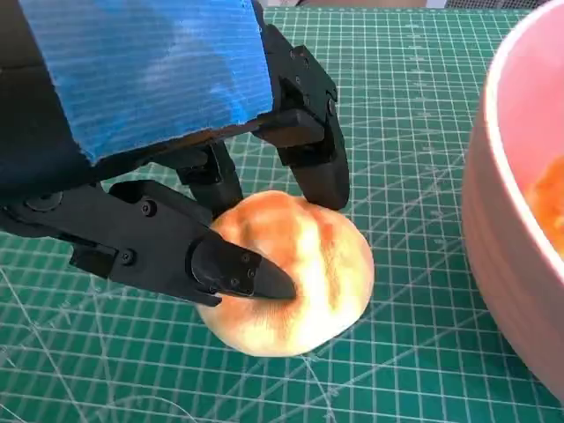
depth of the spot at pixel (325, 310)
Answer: About 13.6 cm.
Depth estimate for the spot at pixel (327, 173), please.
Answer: Roughly 14.6 cm.
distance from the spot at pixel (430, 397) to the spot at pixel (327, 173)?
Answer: About 10.7 cm, straight-line.
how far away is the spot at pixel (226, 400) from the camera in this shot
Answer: Close to 15.2 cm.
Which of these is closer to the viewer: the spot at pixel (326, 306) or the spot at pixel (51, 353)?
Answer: The nearer one is the spot at pixel (326, 306).
